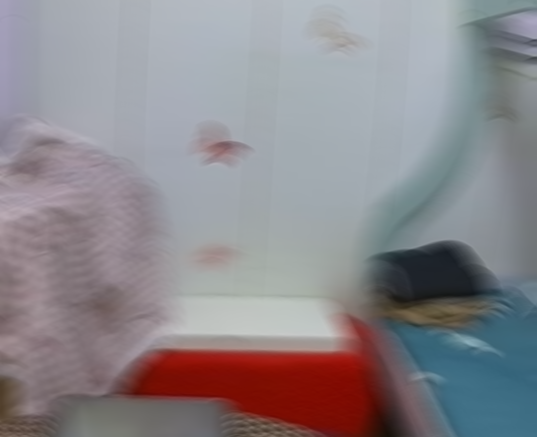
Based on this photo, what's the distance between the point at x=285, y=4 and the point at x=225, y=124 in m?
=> ~0.4 metres.
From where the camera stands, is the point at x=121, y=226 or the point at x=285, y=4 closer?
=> The point at x=121, y=226.
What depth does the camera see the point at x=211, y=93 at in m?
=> ~1.6 metres.
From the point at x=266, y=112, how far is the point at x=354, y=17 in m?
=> ~0.4 metres.
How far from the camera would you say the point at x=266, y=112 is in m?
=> ~1.6 metres.
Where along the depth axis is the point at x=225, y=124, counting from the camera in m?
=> ~1.6 metres.
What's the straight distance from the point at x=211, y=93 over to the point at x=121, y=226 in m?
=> ~0.5 metres.
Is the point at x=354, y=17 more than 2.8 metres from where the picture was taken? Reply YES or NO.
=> NO.
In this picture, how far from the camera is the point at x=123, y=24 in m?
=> ~1.5 metres.
